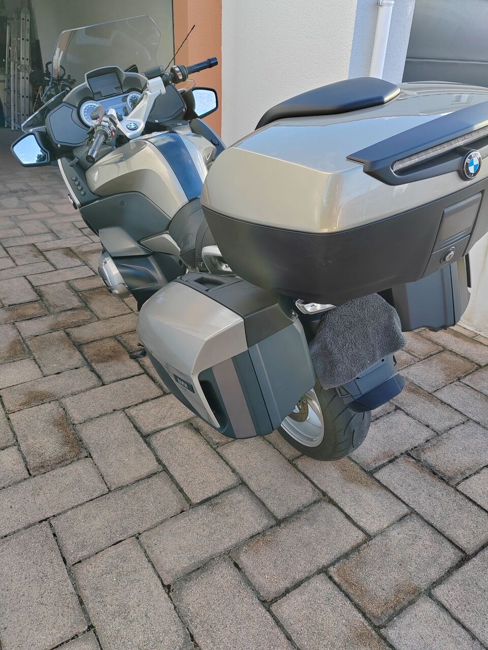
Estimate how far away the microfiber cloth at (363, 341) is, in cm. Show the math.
Opposite edges: (311, 359), (399, 318)
Actual size ~ 25.6 cm
Size in pixels = sqrt((399 - 311)**2 + (359 - 318)**2) = 97 px
Focal length ~ 510 px
Depth = focal length * actual size / size in pixels = 510 * 25.6 / 97 = 134.6 cm
